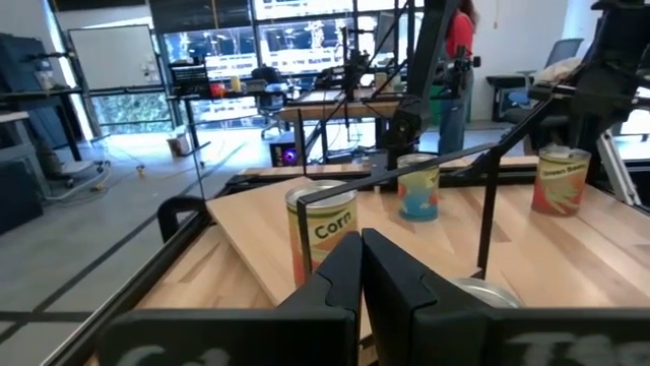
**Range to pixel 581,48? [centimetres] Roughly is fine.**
308cm.

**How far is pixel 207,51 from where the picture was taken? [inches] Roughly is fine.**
154in.

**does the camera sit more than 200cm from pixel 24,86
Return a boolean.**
True

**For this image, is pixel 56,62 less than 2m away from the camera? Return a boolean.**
False

